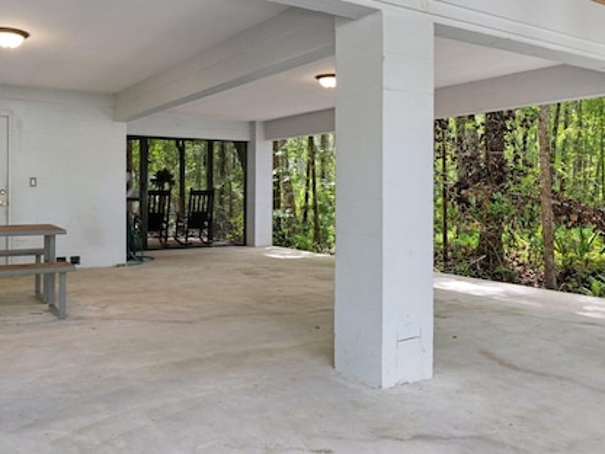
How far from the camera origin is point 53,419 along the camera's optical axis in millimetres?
2366

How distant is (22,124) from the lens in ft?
21.9

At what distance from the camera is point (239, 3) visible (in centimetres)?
378

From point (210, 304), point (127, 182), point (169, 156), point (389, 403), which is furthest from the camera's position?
point (169, 156)

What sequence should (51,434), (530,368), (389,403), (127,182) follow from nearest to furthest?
(51,434)
(389,403)
(530,368)
(127,182)

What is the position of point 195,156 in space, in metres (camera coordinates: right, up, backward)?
(-2.11, 1.39, -10.03)

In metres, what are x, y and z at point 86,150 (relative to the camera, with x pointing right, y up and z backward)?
(-3.14, 1.11, -7.24)

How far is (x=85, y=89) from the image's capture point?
272 inches

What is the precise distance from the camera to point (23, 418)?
2.36 metres

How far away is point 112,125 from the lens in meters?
7.43

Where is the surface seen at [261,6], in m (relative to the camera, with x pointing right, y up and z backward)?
(-0.32, 1.66, -3.86)

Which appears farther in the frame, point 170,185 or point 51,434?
point 170,185

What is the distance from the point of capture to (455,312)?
5.05m

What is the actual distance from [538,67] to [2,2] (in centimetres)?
542

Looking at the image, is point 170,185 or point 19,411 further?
point 170,185

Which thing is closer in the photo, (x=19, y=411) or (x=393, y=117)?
(x=19, y=411)

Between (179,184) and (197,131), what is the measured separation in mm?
1068

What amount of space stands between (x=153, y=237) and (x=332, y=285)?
15.9 feet

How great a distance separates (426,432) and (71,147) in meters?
6.37

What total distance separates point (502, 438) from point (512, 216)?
23.1 ft

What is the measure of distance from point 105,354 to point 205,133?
22.2 ft

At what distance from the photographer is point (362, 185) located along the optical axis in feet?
9.92

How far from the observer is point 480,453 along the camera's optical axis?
7.53 feet
